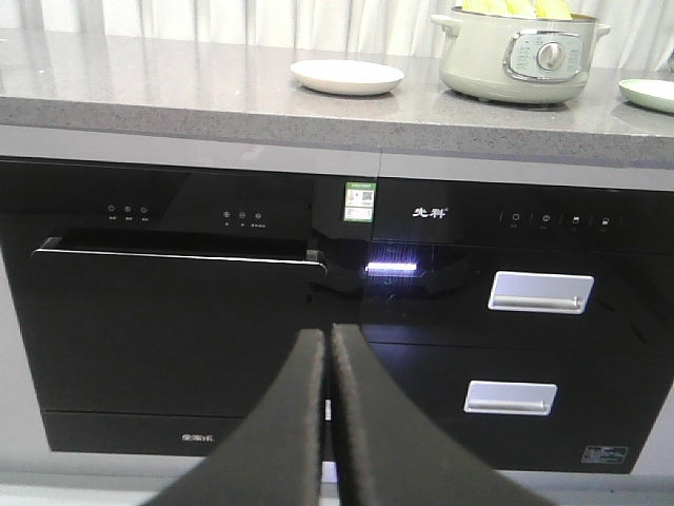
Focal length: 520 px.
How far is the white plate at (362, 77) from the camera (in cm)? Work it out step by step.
True size ≈ 17.5 cm
Endpoints: (293, 74), (401, 80)
Apparent size = √((401 − 293)² + (80 − 74)²) = 108 px
Distance = focal length × true size / apparent size = 520 × 17.5 / 108 = 84.3 cm
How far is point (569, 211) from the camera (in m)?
0.81
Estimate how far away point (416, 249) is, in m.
0.84
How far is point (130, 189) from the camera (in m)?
0.78
